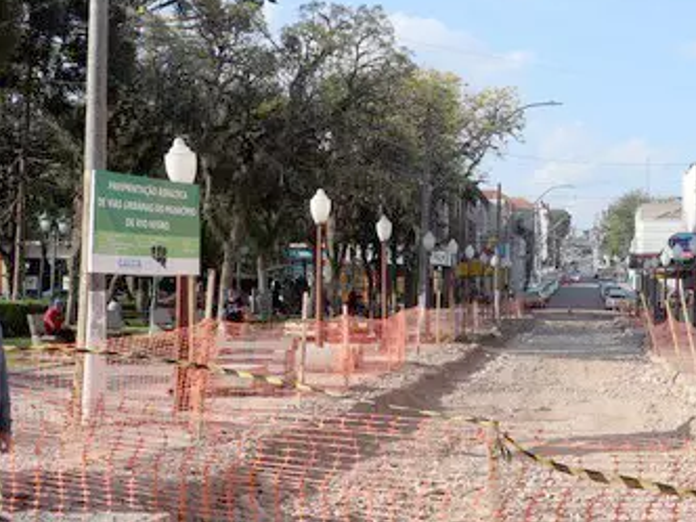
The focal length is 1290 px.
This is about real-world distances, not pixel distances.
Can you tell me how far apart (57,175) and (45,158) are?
0.68m

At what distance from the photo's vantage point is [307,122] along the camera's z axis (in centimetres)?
3886

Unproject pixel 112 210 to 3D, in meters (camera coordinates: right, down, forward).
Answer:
(-2.52, -0.54, 14.42)

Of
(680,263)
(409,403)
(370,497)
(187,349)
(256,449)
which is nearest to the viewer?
(370,497)

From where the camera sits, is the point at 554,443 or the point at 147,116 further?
the point at 147,116

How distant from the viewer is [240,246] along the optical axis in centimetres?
4203

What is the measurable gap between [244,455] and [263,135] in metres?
27.4

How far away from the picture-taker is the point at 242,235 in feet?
133

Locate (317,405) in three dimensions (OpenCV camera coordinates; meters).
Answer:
(-0.38, 1.88, 16.95)

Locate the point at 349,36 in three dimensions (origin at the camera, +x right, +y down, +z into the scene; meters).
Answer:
(0.07, -7.03, 41.05)

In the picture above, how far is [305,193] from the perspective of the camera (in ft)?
129

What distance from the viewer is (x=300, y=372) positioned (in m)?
19.7

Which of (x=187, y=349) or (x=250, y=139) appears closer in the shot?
(x=187, y=349)

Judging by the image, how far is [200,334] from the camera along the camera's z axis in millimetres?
18253

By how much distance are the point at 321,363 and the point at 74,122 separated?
636 inches

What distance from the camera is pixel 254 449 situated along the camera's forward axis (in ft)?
40.2

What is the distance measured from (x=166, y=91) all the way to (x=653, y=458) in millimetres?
25911

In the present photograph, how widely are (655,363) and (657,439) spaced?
40.7 ft

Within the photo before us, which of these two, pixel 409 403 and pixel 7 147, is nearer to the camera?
pixel 409 403

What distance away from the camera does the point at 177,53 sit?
1482 inches

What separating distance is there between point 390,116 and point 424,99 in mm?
5339

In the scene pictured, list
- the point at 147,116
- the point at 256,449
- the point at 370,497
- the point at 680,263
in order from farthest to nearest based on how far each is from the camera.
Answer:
1. the point at 680,263
2. the point at 147,116
3. the point at 256,449
4. the point at 370,497

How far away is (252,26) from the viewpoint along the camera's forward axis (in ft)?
128
